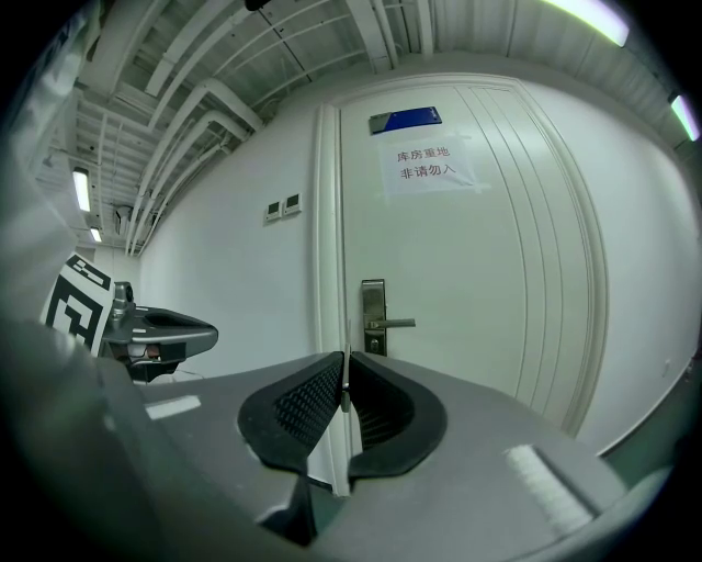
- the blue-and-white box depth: Not visible.
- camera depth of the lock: 19 in.
